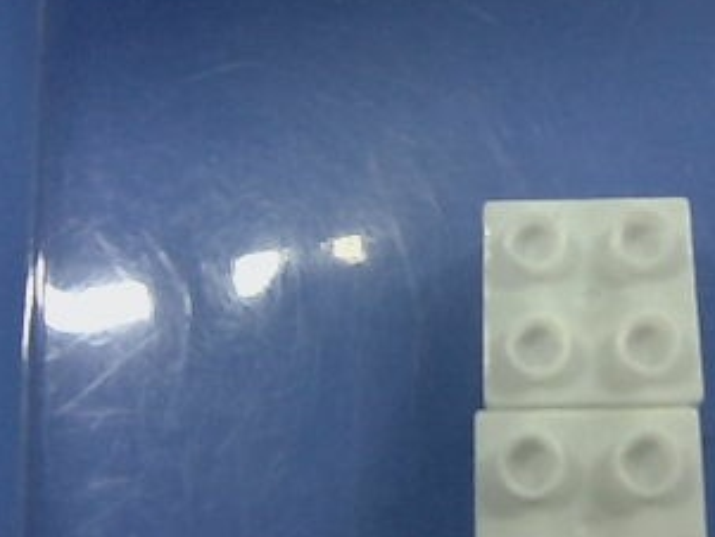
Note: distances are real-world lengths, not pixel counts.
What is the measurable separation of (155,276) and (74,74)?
43 millimetres

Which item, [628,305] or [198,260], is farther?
[198,260]

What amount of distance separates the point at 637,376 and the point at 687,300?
0.55 inches

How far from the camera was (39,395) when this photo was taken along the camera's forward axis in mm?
191

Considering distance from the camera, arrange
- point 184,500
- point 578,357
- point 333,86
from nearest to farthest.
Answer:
point 578,357, point 184,500, point 333,86

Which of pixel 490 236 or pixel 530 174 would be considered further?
pixel 530 174

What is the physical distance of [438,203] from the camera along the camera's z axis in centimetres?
19.3

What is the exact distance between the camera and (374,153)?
198mm

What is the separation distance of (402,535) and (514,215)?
0.176 ft

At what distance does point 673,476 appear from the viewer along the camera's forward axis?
14.9cm

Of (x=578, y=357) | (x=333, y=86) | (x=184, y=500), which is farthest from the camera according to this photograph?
(x=333, y=86)

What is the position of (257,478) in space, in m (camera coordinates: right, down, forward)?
(-0.016, 0.034, 0.182)

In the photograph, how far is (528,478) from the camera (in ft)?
0.507

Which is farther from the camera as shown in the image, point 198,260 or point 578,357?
point 198,260

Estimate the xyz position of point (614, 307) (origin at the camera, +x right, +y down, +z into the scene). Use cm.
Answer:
(3.8, 0.6, 16.3)

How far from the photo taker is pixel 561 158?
0.633 feet

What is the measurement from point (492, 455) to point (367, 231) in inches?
2.07

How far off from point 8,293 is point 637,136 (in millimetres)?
111

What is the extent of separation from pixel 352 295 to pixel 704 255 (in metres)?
0.061

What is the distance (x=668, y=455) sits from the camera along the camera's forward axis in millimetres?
152

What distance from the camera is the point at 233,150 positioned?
202mm

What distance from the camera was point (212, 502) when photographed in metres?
0.182

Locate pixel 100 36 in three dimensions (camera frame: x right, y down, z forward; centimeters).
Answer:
(-4.7, -4.3, 21.2)
